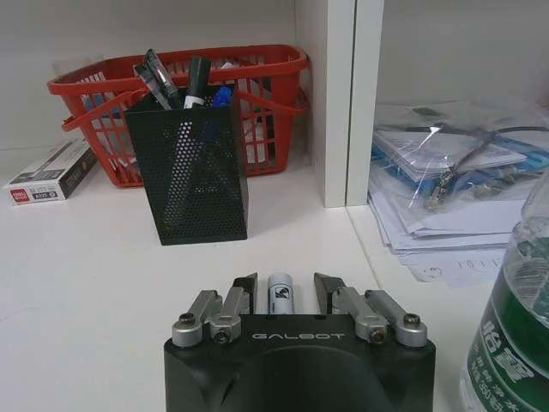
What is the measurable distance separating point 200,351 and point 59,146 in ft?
1.407

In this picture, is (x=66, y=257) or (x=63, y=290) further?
(x=66, y=257)

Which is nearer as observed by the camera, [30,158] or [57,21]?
[57,21]

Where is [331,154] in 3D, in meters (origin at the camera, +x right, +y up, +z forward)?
(0.050, 0.045, 0.281)

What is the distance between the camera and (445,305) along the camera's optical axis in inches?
8.03

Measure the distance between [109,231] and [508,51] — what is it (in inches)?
21.97

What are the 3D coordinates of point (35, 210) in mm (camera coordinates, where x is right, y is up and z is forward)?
(-243, -2, 345)

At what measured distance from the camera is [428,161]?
0.917 ft

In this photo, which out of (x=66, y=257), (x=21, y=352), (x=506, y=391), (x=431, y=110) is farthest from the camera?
(x=431, y=110)

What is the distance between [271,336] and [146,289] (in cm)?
14.1

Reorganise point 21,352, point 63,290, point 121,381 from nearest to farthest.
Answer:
point 121,381, point 21,352, point 63,290

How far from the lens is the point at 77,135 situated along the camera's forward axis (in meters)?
0.503

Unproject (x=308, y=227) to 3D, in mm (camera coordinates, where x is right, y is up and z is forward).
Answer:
(32, -16, 284)

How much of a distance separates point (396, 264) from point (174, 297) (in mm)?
156

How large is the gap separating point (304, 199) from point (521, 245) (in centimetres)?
22.3

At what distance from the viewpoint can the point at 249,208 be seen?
0.318 m

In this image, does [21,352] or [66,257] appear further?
[66,257]

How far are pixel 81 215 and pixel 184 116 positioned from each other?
17.8cm

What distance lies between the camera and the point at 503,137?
1.120ft

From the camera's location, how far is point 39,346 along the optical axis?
0.202 m

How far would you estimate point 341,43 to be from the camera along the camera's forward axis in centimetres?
23.5

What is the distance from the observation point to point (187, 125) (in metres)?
0.228

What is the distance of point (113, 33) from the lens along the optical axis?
17.15 inches
